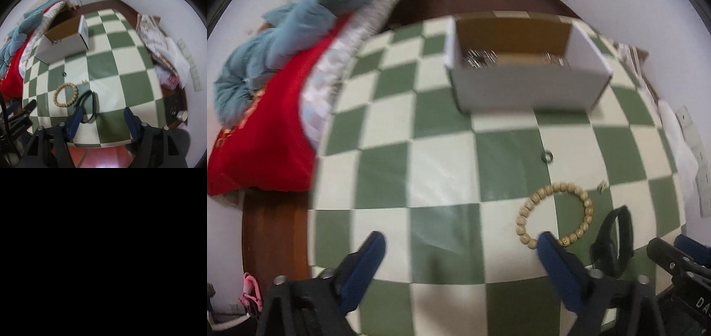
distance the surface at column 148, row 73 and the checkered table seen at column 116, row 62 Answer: 3.6 inches
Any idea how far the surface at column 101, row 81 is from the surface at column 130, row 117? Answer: 5.0 inches
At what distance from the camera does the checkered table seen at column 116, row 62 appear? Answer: 7.9 inches
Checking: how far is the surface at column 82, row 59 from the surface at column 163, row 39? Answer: 27.0 inches
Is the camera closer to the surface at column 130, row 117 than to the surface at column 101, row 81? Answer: Yes
